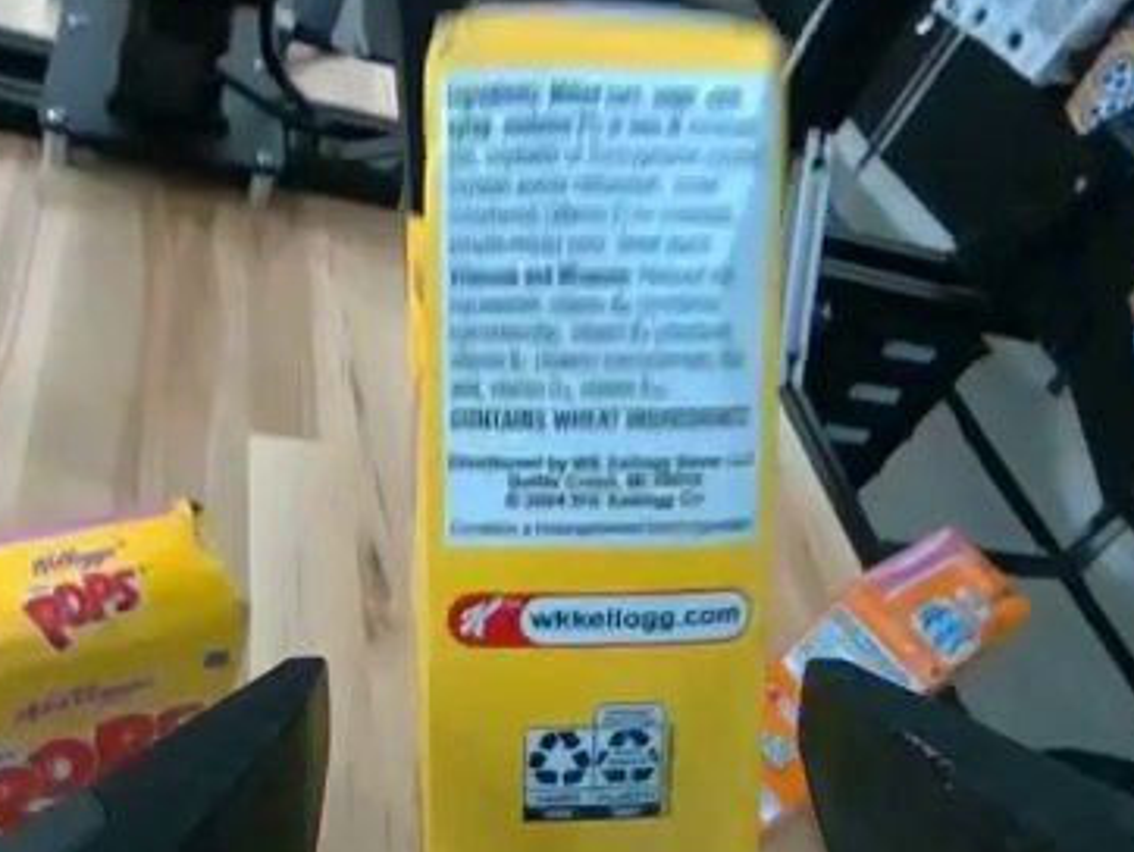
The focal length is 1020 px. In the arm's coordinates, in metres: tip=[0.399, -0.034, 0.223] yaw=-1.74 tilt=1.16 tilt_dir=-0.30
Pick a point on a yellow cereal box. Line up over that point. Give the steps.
Yellow cereal box: pixel (73, 628)
Spot straight below the gripper: (543, 765)
Gap right in the image ≈ -0.073 m
Gap up in the image ≈ 0.077 m
Image right, in the arm's axes = (cos(yaw), sin(yaw)) = (cos(-1.74), sin(-1.74)) = (-0.168, -0.986)
Image up, in the arm's axes = (-sin(yaw), cos(yaw)) = (0.986, -0.168)
Move = gap right · image right + gap up · image up = -0.073 · (-0.168, -0.986) + 0.077 · (0.986, -0.168) = (0.088, 0.059) m
Goal = tip + move = (0.399, -0.034) + (0.088, 0.059) = (0.487, 0.025) m
Distance to move = √(0.088² + 0.059²) = 0.106 m
Already lined up (within 0.02 m)? 0.106 ≥ 0.02, so no
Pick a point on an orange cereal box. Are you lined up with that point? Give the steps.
Orange cereal box: pixel (928, 612)
Spot straight below the gripper: (543, 765)
Gap right in the image ≈ 0.170 m
Gap up in the image ≈ 0.148 m
Image right, in the arm's axes = (cos(yaw), sin(yaw)) = (cos(-1.74), sin(-1.74)) = (-0.168, -0.986)
Image up, in the arm's axes = (-sin(yaw), cos(yaw)) = (0.986, -0.168)
Move = gap right · image right + gap up · image up = 0.170 · (-0.168, -0.986) + 0.148 · (0.986, -0.168) = (0.117, -0.192) m
Goal = tip + move = (0.399, -0.034) + (0.117, -0.192) = (0.516, -0.226) m
Distance to move = √(0.117² + (-0.192)²) = 0.225 m
Lined up (within 0.02 m)? 0.225 ≥ 0.02, so no
